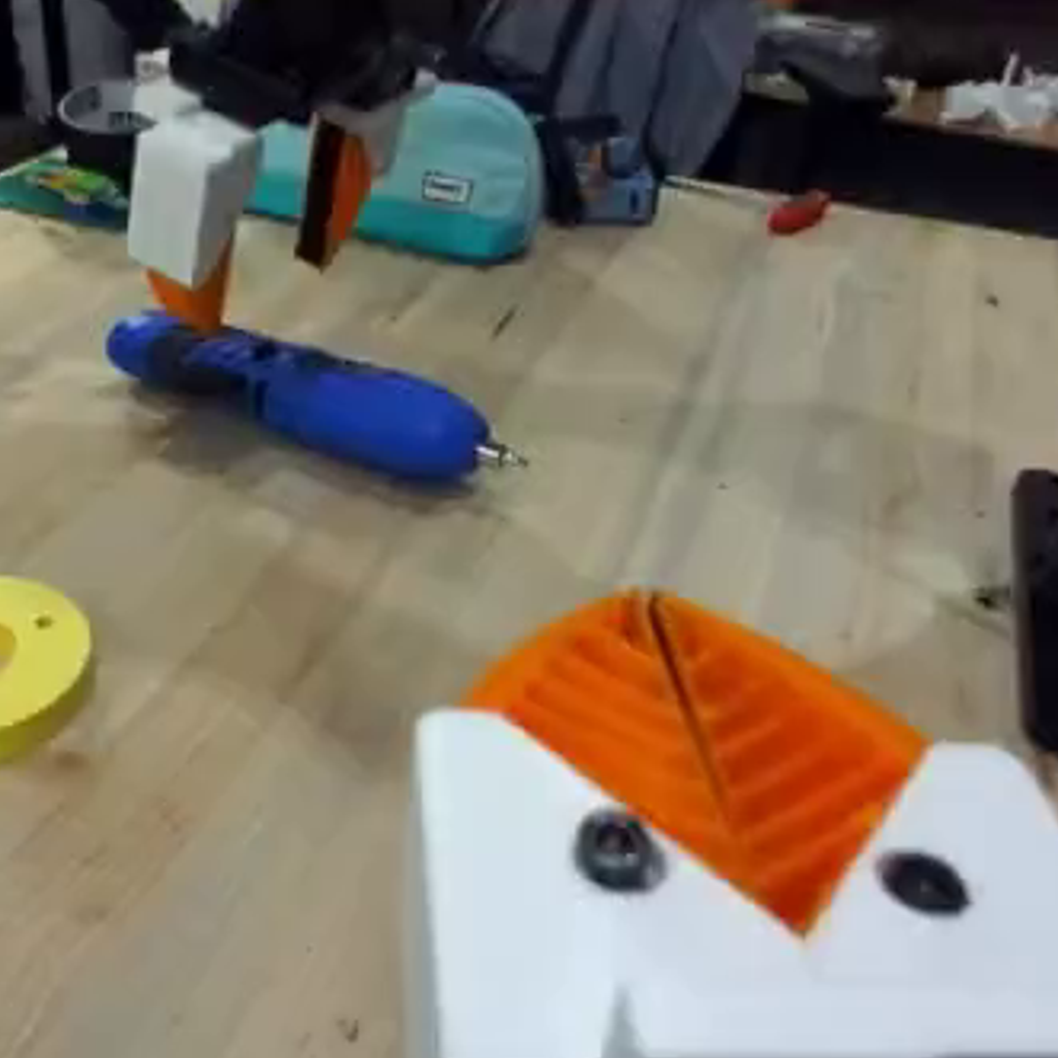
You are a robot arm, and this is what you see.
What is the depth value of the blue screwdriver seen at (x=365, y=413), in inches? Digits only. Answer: 20.4
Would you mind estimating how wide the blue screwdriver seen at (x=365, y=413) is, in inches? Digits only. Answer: 1.6
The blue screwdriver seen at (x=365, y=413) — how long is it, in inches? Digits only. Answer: 8.5
